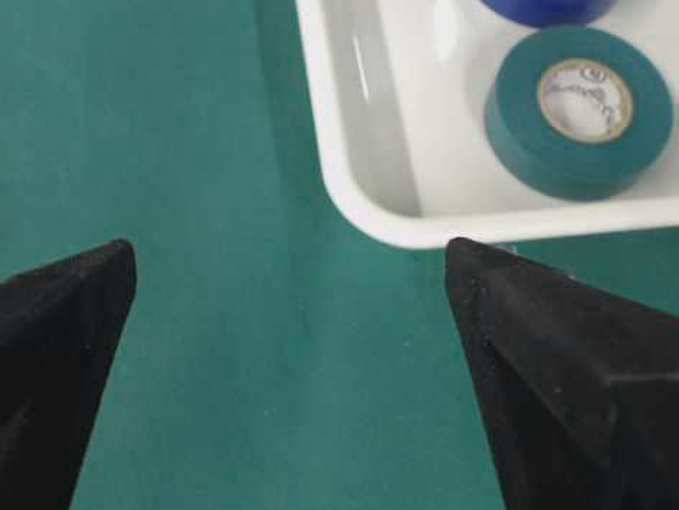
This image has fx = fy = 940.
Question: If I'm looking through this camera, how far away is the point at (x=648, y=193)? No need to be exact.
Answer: 37 centimeters

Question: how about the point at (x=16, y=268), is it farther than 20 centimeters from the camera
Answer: yes

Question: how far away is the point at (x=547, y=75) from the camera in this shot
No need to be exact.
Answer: 37 centimeters

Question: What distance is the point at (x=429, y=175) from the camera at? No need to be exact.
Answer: 36 centimeters

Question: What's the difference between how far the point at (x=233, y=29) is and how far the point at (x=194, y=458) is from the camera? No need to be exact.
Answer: 7 centimeters

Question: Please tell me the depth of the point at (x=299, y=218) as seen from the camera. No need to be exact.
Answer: 35 centimeters

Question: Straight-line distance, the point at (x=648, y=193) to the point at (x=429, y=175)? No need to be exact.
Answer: 9 centimeters

